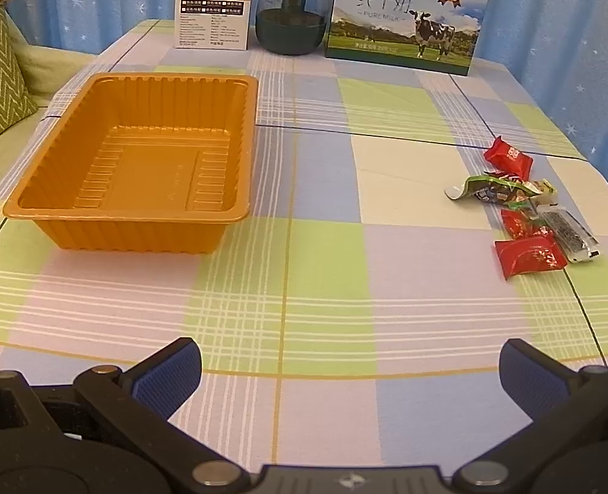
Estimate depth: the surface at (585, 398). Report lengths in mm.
approx. 74 mm
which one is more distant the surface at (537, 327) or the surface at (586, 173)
the surface at (586, 173)
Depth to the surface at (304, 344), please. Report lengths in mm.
approx. 349 mm
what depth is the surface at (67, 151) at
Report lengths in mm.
approx. 422 mm
